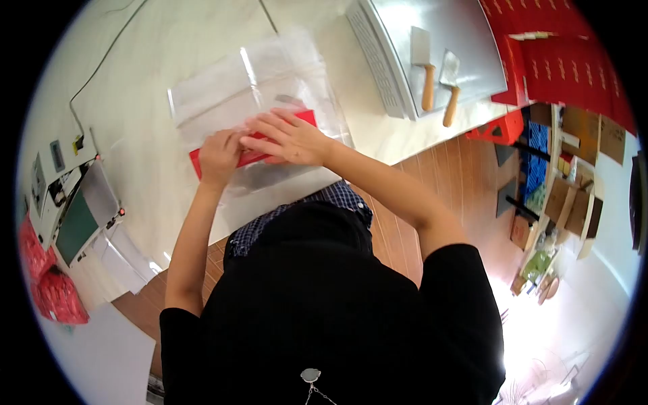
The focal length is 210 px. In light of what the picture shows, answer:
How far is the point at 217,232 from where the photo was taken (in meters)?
0.552

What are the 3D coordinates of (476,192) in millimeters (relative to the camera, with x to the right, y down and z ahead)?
(1436, -108, 1690)

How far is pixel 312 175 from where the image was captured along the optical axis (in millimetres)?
530

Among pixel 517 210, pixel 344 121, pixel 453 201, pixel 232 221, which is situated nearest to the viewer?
pixel 344 121

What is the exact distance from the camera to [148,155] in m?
0.391

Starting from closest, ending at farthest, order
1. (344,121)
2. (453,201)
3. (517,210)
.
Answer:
(344,121) → (453,201) → (517,210)

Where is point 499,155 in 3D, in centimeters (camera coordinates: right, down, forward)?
(167.5, -47.7, 152.3)

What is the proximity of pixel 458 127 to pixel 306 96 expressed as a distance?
0.501m

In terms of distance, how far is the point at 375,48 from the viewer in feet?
1.172

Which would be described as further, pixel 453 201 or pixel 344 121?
pixel 453 201

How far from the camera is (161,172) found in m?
0.421

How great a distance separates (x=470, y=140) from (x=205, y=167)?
181.2 centimetres

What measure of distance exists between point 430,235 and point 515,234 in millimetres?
3288

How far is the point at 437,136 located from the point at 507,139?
942 millimetres

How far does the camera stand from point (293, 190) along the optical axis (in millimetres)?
535

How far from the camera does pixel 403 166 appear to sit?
54.21 inches

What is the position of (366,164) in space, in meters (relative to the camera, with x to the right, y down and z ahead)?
(0.057, -0.063, 0.329)

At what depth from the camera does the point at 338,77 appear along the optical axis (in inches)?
17.30

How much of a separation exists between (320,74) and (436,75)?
27.0 centimetres

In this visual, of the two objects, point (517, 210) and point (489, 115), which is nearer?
point (489, 115)

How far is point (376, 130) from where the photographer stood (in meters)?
0.511

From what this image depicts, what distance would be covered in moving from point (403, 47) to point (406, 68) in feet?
0.154
